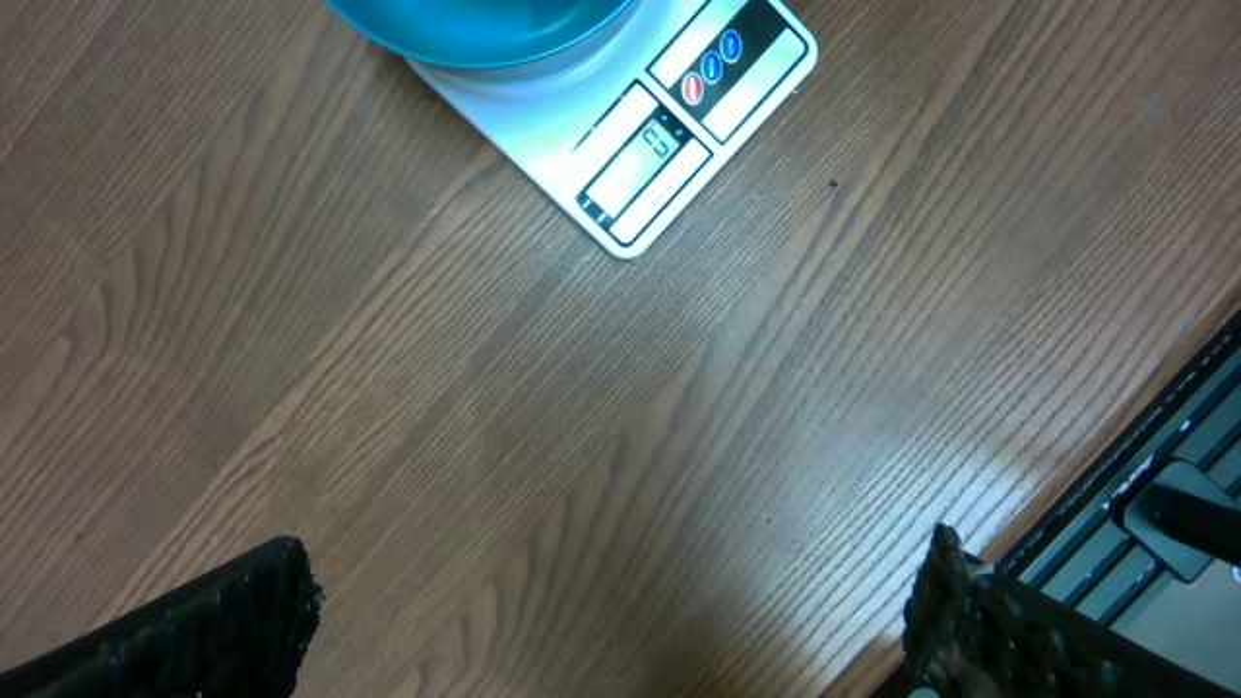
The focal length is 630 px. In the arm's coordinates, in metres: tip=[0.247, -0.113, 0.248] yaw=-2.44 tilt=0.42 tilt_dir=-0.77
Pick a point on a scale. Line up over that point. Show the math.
Scale: pixel (617, 126)
Where the gripper would land: (642, 393)
Offset right in the image ≈ -0.015 m
Offset up in the image ≈ 0.141 m
Image right, in the arm's axes = (cos(yaw), sin(yaw)) = (cos(-2.44), sin(-2.44)) = (-0.764, -0.645)
Image up, in the arm's axes = (-sin(yaw), cos(yaw)) = (0.645, -0.764)
Move = offset right * image right + offset up * image up = -0.015 * (-0.764, -0.645) + 0.141 * (0.645, -0.764) = (0.102, -0.098) m
Goal = tip + move = (0.247, -0.113) + (0.102, -0.098) = (0.349, -0.211) m
Distance to move = sqrt(0.102^2 + (-0.098)^2) = 0.141 m
Lined up already (within 0.02 m)? 0.141 >= 0.02, so no
